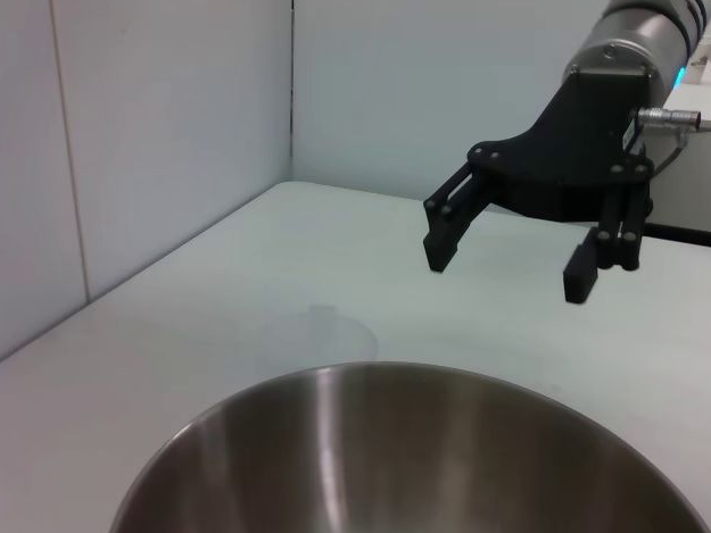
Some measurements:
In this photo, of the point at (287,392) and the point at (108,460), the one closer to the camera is the point at (287,392).
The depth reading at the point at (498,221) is 80.1 cm.
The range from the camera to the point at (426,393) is 35.3 cm.
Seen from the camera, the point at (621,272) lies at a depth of 68.9 cm.
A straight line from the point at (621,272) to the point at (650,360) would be 16.4 cm long.
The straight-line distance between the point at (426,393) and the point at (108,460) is 19.7 cm.
